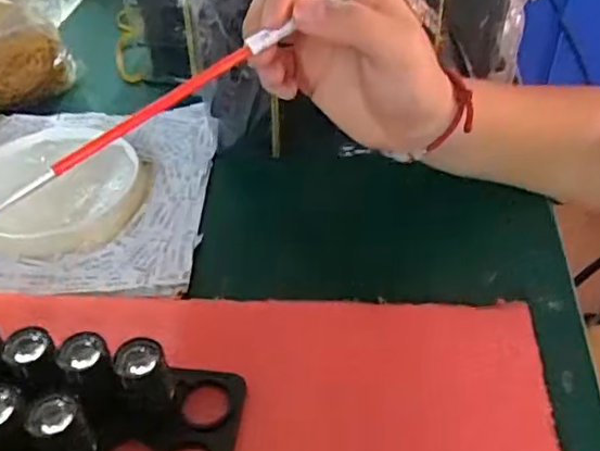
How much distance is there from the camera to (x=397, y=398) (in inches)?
12.09

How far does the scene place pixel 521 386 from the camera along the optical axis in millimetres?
310

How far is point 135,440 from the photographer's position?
0.290m

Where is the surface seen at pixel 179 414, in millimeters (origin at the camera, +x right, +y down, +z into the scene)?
(-57, 88, 302)

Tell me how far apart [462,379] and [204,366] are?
12.5 centimetres

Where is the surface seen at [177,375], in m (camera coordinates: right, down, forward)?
(-0.060, 0.073, 0.314)

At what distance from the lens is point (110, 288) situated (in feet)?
1.220

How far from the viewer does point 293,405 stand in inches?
12.07

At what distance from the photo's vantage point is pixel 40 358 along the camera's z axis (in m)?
0.290

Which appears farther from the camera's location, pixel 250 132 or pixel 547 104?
pixel 250 132

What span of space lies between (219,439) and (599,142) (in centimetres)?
28.5

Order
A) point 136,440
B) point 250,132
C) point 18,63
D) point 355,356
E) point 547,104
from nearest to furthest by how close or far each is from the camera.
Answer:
point 136,440 < point 355,356 < point 547,104 < point 250,132 < point 18,63

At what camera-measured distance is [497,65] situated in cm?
40.7

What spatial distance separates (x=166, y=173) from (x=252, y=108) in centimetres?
7.7

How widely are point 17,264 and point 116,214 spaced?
0.220 ft

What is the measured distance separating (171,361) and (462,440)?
0.463 ft

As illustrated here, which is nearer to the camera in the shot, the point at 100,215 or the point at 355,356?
the point at 355,356

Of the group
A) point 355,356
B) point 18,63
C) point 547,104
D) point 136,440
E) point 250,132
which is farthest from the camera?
point 18,63

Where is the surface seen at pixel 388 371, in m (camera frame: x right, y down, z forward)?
(0.043, 0.070, 0.317)

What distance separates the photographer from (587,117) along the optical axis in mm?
407

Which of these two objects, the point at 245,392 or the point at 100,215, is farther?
the point at 100,215

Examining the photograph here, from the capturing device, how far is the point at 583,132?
403mm

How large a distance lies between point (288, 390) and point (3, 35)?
0.354 m
